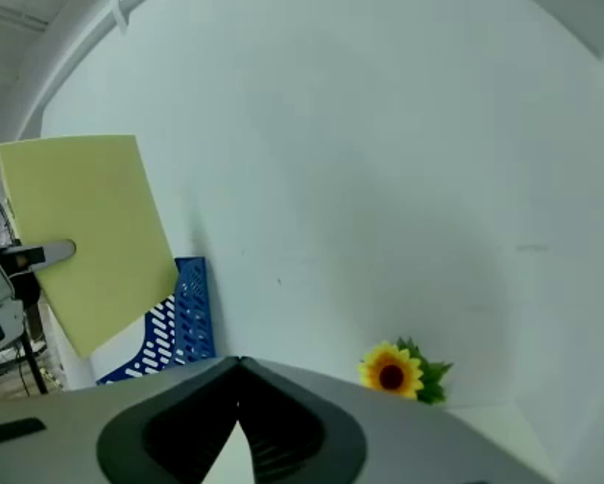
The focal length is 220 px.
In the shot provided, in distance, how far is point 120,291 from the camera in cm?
27.0

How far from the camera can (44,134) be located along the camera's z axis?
69.7cm

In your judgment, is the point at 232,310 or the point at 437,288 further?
the point at 232,310

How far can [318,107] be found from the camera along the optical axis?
1.291 ft

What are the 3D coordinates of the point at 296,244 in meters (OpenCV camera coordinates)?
(-0.009, 0.004, 0.416)

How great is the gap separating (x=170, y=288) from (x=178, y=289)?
2.4cm

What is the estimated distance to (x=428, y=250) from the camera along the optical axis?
14.53 inches

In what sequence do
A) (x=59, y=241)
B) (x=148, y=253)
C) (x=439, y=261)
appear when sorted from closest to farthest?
1. (x=59, y=241)
2. (x=148, y=253)
3. (x=439, y=261)

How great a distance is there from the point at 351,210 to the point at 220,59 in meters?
0.468

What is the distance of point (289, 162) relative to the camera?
1.350 feet

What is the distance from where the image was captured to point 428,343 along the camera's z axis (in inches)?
14.60

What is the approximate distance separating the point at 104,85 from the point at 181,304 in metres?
0.908

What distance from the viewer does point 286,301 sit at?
0.425m

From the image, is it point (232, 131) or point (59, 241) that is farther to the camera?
point (232, 131)

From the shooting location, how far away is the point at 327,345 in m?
0.410

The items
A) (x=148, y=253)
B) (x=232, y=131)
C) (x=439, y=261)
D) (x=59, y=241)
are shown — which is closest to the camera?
(x=59, y=241)

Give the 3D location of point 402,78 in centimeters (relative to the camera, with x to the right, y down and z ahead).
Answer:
(19.7, -29.1, 35.8)

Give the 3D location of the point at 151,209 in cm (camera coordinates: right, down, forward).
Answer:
(-26.5, -6.4, 33.5)

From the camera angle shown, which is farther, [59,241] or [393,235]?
[393,235]

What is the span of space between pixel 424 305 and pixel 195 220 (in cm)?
48.7

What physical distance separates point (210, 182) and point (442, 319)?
52.2 cm

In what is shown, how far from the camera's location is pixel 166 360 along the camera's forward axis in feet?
1.217

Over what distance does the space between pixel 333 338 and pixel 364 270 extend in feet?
0.454
